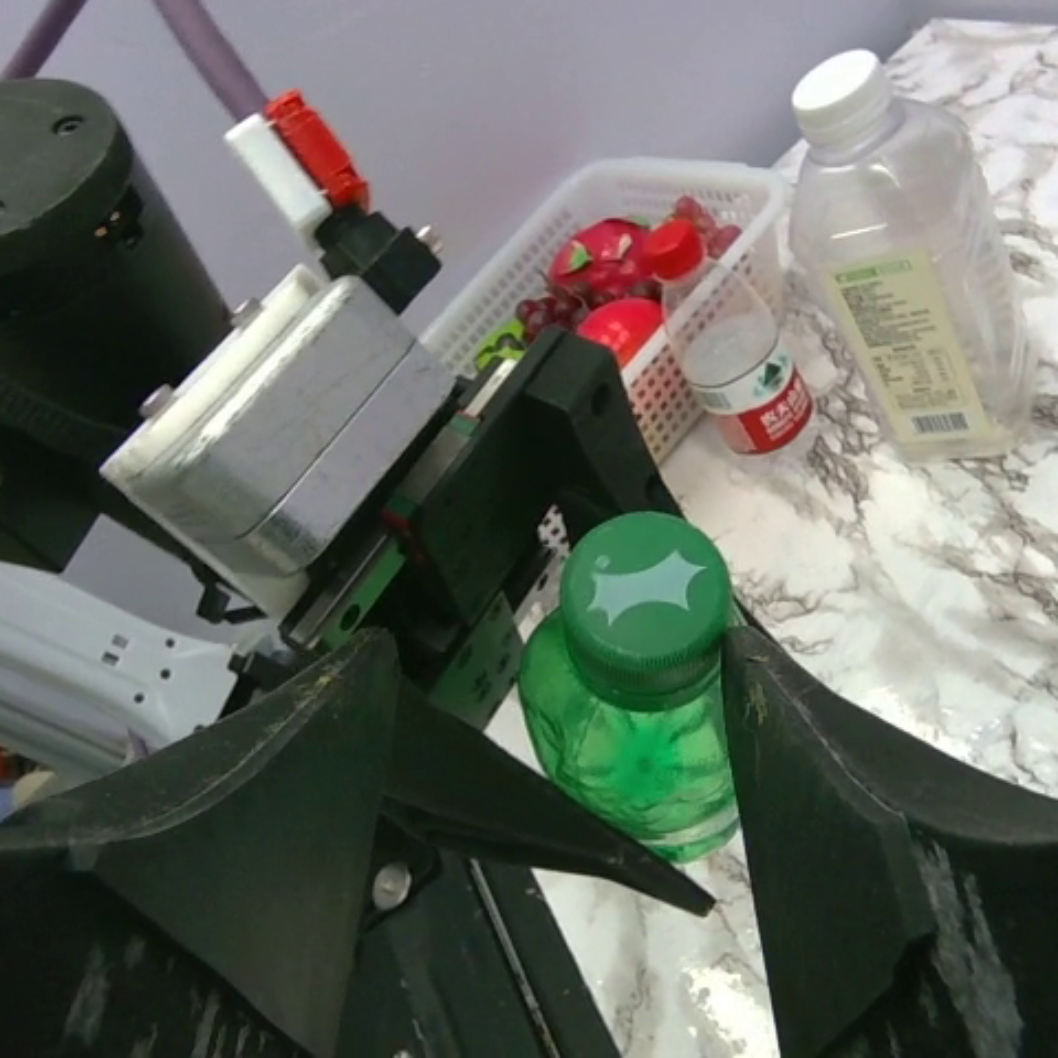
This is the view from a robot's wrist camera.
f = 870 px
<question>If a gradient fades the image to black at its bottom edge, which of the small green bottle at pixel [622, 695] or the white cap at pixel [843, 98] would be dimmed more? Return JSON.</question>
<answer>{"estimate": "the small green bottle"}</answer>
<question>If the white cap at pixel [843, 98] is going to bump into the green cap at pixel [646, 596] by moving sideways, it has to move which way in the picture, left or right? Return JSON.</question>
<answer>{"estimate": "left"}</answer>
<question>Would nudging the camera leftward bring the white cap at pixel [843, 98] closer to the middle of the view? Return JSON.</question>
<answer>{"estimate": "no"}</answer>
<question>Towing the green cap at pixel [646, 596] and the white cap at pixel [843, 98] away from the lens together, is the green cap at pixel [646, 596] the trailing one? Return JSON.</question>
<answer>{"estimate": "yes"}</answer>
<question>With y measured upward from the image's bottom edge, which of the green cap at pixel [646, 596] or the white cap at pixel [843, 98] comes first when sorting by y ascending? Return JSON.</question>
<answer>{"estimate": "the green cap"}</answer>
